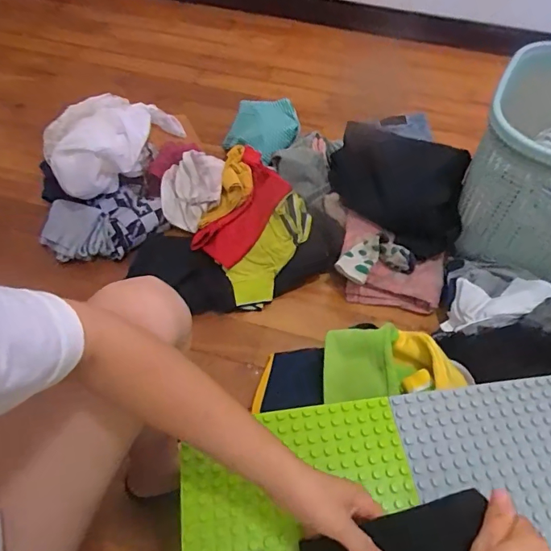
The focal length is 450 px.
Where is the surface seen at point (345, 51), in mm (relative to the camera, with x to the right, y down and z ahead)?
(234, -751, 1513)

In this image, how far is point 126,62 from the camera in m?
1.502

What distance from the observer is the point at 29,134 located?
1.248m

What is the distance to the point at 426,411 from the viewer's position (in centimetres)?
54.8

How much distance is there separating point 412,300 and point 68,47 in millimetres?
1429

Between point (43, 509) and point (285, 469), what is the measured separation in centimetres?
24.4

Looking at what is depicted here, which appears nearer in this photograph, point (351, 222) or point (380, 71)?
point (351, 222)

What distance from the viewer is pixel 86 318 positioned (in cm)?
36.8

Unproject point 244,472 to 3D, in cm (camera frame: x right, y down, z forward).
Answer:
(-2.9, 18.1, 41.4)

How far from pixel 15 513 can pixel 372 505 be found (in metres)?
0.338

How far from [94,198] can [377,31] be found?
1.172m

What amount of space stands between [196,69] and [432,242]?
39.40 inches

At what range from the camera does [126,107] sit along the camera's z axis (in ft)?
3.227

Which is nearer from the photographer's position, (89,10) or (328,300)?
(328,300)

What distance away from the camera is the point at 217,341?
37.02 inches

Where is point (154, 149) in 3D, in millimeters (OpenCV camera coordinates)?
(-288, -300, 1071)

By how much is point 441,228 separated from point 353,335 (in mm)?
411

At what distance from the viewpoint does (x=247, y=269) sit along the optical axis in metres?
0.984

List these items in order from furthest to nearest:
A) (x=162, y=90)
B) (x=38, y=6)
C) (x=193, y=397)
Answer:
(x=38, y=6), (x=162, y=90), (x=193, y=397)

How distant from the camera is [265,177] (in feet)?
3.314

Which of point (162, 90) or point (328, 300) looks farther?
point (162, 90)

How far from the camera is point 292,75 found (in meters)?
1.499

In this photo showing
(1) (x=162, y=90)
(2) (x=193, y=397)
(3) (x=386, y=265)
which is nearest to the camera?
(2) (x=193, y=397)
